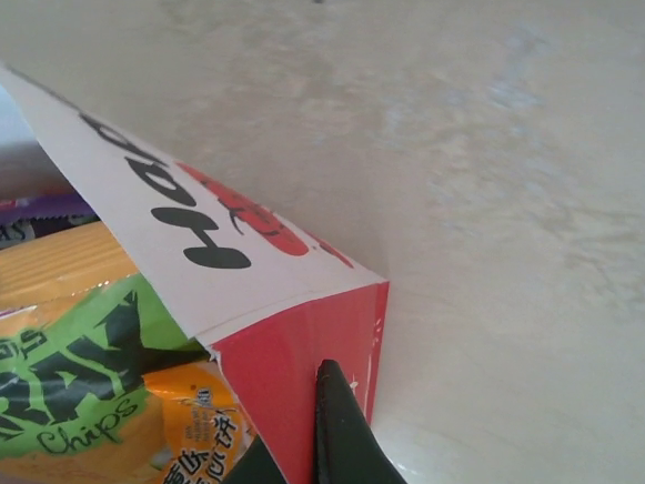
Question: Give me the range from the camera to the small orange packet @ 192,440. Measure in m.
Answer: 0.157 m

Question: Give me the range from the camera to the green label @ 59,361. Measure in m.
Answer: 0.127 m

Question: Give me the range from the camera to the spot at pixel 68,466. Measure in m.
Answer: 0.150 m

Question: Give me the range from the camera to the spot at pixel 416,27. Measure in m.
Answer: 0.305 m

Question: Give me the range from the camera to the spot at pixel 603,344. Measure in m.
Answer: 0.285 m

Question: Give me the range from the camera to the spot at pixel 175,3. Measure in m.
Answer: 0.332 m

